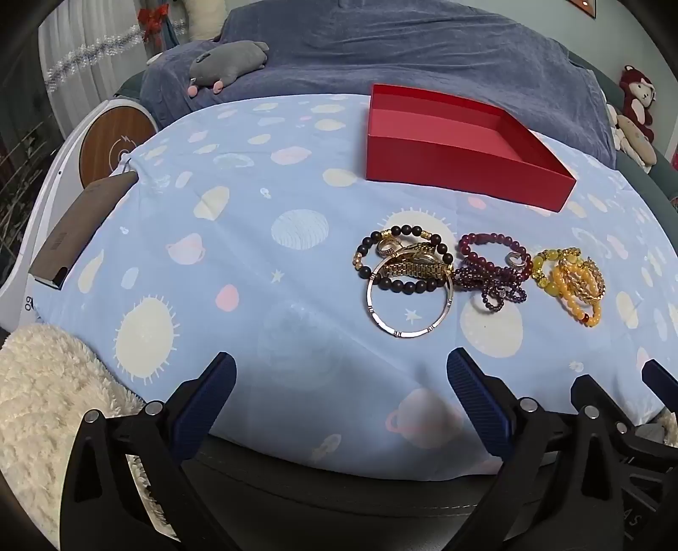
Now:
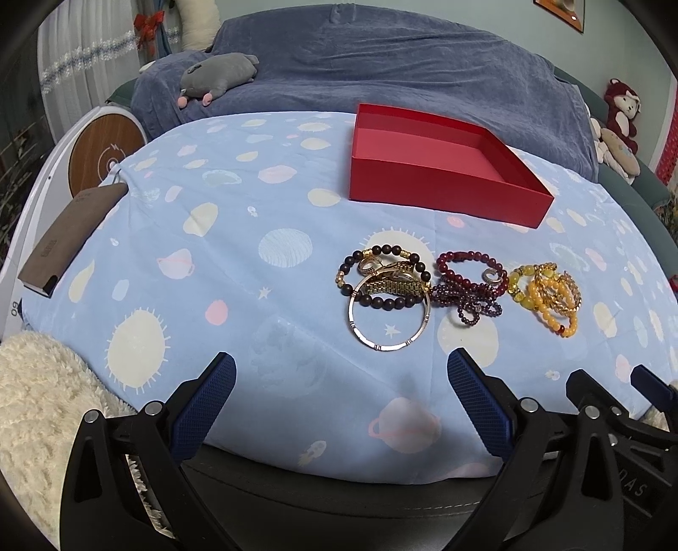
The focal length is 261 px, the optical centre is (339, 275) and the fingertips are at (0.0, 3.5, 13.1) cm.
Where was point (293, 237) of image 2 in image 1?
[307, 218]
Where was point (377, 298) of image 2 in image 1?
[397, 281]
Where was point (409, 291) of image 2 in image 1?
[431, 274]
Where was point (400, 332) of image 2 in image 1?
[421, 317]
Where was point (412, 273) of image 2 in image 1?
[434, 255]
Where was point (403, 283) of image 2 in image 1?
[424, 265]
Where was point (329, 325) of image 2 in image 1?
[346, 310]
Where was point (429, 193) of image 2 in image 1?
[449, 173]
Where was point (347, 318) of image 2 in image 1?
[365, 303]
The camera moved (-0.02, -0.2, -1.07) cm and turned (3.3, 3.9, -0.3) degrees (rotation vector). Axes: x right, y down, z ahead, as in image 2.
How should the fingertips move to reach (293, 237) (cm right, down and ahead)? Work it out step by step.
Same point in image 1: (307, 218)
Lens distortion: small
With the camera's turn undone = (307, 218) rotated by (-3.3, -3.9, 0.3) degrees = (289, 233)
Shift in x = 289 - 293 = -4 px, too small to triangulate
Estimated depth ≈ 22.4 cm
Right of the camera ≈ -4.1 cm
Down from the camera ≈ -3.3 cm
From the fingertips = (right, down, depth) - fingertips = (-4.1, -3.3, 22.4) - (0.0, 3.5, 13.1) = (-4.1, -6.8, 9.3) cm
Would the fingertips close on that exact spot? no
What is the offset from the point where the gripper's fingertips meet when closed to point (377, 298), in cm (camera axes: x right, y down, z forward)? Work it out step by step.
Same point in image 1: (397, 281)
Lens distortion: small
With the camera's turn undone = (397, 281) rotated by (-3.3, -3.9, 0.3) degrees = (379, 296)
Shift in x = 379 - 377 = 2 px, too small to triangulate
Estimated depth ≈ 18.1 cm
Right of the camera = (x - centre x) * depth / focal length = (377 - 339) * 18.1 / 261 = 2.6 cm
Down from the camera = (y - centre y) * depth / focal length = (298 - 275) * 18.1 / 261 = 1.6 cm
From the fingertips = (right, down, depth) - fingertips = (2.6, 1.6, 18.1) - (0.0, 3.5, 13.1) = (2.6, -1.9, 5.0) cm
Would the fingertips close on that exact spot? no
